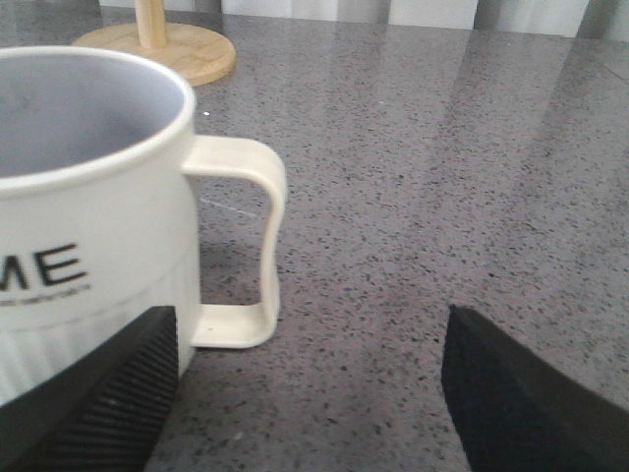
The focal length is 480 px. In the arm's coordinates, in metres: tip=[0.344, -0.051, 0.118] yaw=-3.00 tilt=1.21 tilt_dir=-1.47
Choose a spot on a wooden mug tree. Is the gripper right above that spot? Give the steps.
Wooden mug tree: at (200, 53)
Spot straight below the gripper: (307, 462)
Gap right in the image ≈ -0.090 m
Gap up in the image ≈ 0.331 m
Image right, in the arm's axes = (cos(yaw), sin(yaw)) = (cos(-3.00), sin(-3.00)) = (-0.990, -0.141)
Image up, in the arm's axes = (-sin(yaw), cos(yaw)) = (0.141, -0.990)
Move = gap right · image right + gap up · image up = -0.090 · (-0.990, -0.141) + 0.331 · (0.141, -0.990) = (0.136, -0.315) m
Target = tip + move = (0.344, -0.051) + (0.136, -0.315) = (0.480, -0.366) m
Length of the move = √(0.136² + (-0.315)²) = 0.343 m
Lined up (within 0.02 m)? 0.343 ≥ 0.02, so no
